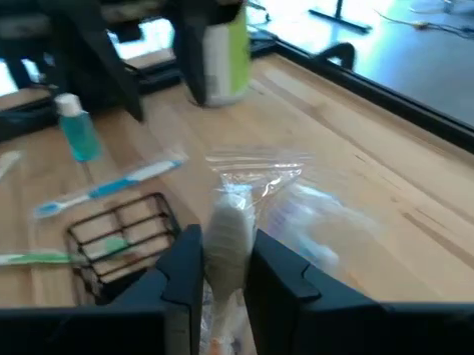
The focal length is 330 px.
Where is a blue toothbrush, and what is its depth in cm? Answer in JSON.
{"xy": [52, 208], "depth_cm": 37.9}
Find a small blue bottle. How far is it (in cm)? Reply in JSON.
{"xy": [77, 126], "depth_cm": 41.5}
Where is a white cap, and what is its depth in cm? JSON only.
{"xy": [68, 103], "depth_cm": 39.4}
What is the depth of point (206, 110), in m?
0.509
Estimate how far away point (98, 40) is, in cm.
19.2
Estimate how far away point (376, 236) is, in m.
0.310
